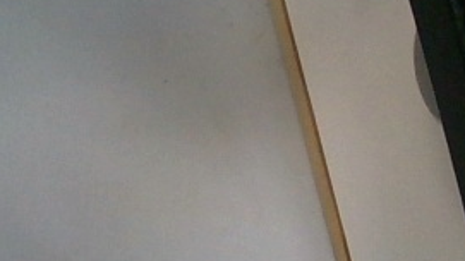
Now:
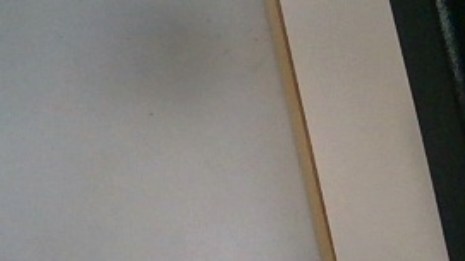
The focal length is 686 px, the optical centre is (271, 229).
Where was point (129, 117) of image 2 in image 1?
[146, 84]
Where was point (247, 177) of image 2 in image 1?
[254, 138]
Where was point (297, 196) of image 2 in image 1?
[299, 154]
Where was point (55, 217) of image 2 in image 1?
[82, 174]
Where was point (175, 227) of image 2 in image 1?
[190, 183]
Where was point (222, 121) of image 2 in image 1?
[229, 87]
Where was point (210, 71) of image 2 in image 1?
[217, 42]
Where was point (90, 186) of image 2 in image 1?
[112, 146]
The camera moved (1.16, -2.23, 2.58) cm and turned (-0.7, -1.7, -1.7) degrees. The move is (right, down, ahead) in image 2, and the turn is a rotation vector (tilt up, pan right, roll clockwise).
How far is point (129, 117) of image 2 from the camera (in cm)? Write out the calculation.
Same point in image 1: (146, 84)
Lens distortion: small
With the camera's turn undone = (146, 84) rotated by (0.7, 1.7, 1.7) degrees = (171, 73)
Shift in y = 73 - 117 = -44 px
Pixels from centre = 73 - 229 = -156 px
Depth = (focal length × move down - pixels from centre × move ahead) / shift = (686 × (-2.23) - (-156) × 2.58) / (-44) = (-1529.78 - (-402.48)) / (-44) = -1127.3 / (-44) = 25.6 cm
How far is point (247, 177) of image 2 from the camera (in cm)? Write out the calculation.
Same point in image 1: (254, 138)
Lens distortion: small
With the camera's turn undone = (254, 138) rotated by (0.7, 1.7, 1.7) degrees = (277, 129)
Shift in y = 129 - 177 = -48 px
Pixels from centre = 129 - 229 = -100 px
Depth = (focal length × move down - pixels from centre × move ahead) / shift = (686 × (-2.23) - (-100) × 2.58) / (-48) = (-1529.78 - (-258)) / (-48) = -1271.78 / (-48) = 26.5 cm
